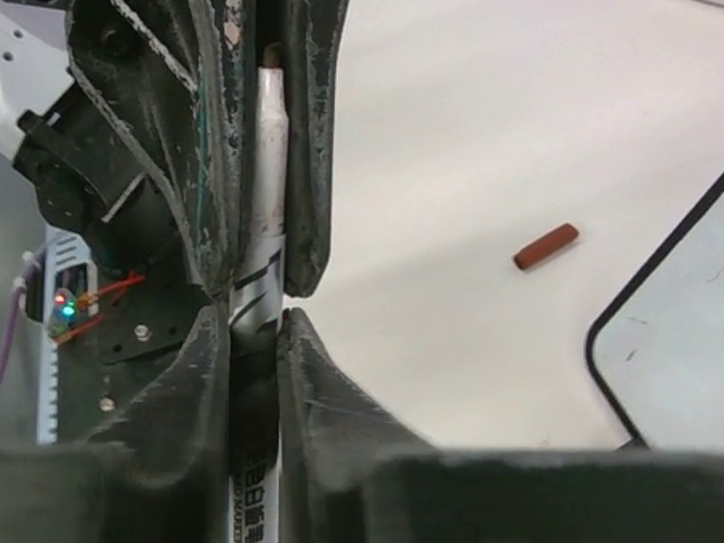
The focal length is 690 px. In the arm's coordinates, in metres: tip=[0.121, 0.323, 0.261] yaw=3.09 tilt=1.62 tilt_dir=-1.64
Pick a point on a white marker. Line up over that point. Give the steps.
White marker: pixel (253, 276)
Going straight down, the gripper lands at: (258, 320)
Error right in the image ≈ 0.007 m
Error up in the image ≈ -0.011 m (as if seen from straight overhead; perspective puts the point's pixel above the landing spot)
Image right, in the arm's axes = (cos(yaw), sin(yaw)) = (cos(3.09), sin(3.09)) = (-0.999, 0.052)
Image up, in the arm's axes = (-sin(yaw), cos(yaw)) = (-0.052, -0.999)
Move = error right * image right + error up * image up = 0.007 * (-0.999, 0.052) + (-0.011) * (-0.052, -0.999) = (-0.006, 0.011) m
Goal = tip + move = (0.121, 0.323) + (-0.006, 0.011) = (0.115, 0.334) m
Distance to move = sqrt((-0.006)^2 + 0.011^2) = 0.013 m
Lined up already (within 0.02 m)? 0.013 < 0.02, so yes
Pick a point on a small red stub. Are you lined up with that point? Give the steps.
Small red stub: pixel (547, 247)
Going straight down, the gripper lands at: (258, 320)
Error right in the image ≈ 0.119 m
Error up in the image ≈ 0.198 m
Image right, in the arm's axes = (cos(yaw), sin(yaw)) = (cos(3.09), sin(3.09)) = (-0.999, 0.052)
Image up, in the arm's axes = (-sin(yaw), cos(yaw)) = (-0.052, -0.999)
Move = error right * image right + error up * image up = 0.119 * (-0.999, 0.052) + 0.198 * (-0.052, -0.999) = (-0.129, -0.192) m
Goal = tip + move = (0.121, 0.323) + (-0.129, -0.192) = (-0.008, 0.131) m
Distance to move = sqrt((-0.129)^2 + (-0.192)^2) = 0.231 m
Lined up (within 0.02 m)? 0.231 >= 0.02, so no
